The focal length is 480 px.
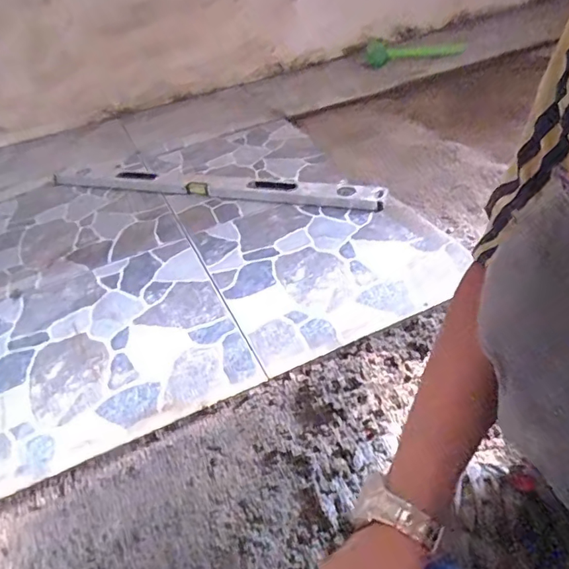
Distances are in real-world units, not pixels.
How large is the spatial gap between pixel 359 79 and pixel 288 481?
1.23 m

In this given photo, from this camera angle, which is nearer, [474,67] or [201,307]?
[201,307]

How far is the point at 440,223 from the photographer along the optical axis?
90.1 centimetres

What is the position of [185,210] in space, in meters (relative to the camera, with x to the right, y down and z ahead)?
(-0.204, -0.153, 0.993)

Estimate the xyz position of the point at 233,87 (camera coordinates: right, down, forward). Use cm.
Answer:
(-14.9, -58.0, 141.4)

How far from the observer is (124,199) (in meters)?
1.03

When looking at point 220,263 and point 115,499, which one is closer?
point 115,499

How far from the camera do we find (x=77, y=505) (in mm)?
586

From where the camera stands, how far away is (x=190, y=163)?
3.743 feet

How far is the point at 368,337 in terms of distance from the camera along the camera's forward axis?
700 mm

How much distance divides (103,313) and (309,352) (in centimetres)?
34.7

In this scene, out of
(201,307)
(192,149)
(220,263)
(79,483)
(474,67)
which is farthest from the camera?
(474,67)

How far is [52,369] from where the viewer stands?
714 millimetres

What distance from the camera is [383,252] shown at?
833 mm

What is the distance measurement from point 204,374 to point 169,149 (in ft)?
2.33

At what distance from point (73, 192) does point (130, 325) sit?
19.40 inches

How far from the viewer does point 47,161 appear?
120.9 cm

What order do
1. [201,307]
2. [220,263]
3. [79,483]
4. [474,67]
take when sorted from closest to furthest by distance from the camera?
1. [79,483]
2. [201,307]
3. [220,263]
4. [474,67]

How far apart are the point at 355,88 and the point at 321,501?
1.19 m

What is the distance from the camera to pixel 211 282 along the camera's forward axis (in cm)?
82.0

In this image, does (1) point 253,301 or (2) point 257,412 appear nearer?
(2) point 257,412

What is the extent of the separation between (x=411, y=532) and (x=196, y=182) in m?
0.87

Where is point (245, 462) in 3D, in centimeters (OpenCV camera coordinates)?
(-4.9, 22.0, 59.5)
